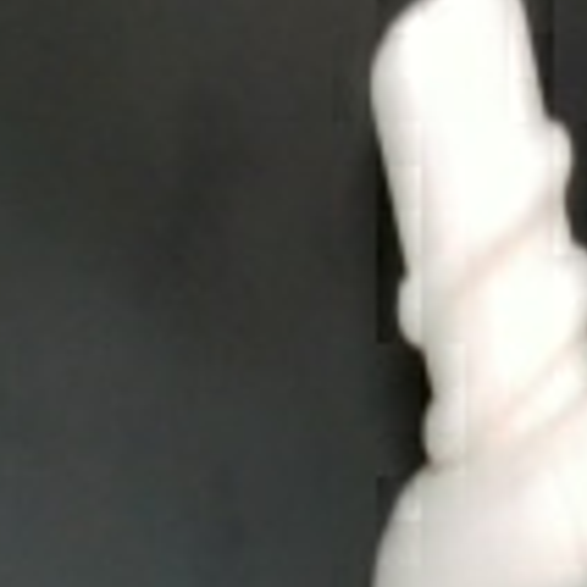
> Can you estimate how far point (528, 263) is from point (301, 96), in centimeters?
4.0 cm
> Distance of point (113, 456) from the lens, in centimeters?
13.0 cm
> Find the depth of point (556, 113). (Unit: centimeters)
12.6 cm
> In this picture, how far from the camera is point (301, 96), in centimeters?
12.7 cm
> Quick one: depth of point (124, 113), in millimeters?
128 mm
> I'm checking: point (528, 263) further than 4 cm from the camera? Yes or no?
yes
